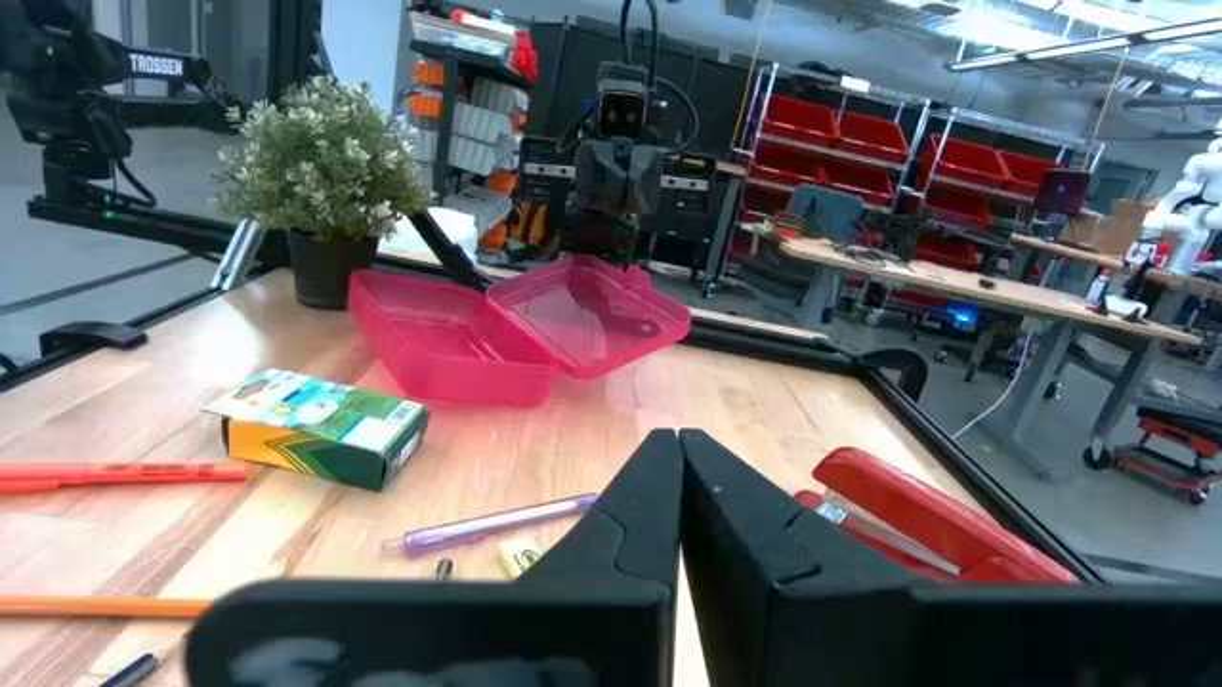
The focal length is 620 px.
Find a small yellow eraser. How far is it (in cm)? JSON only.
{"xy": [516, 554], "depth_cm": 34.1}
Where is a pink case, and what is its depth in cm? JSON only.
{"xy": [604, 302], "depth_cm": 66.8}
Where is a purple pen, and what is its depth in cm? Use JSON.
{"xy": [468, 531], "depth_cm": 35.4}
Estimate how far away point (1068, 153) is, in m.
4.273
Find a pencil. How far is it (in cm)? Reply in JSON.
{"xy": [86, 607], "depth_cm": 25.9}
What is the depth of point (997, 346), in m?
3.811
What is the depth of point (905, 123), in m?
4.302
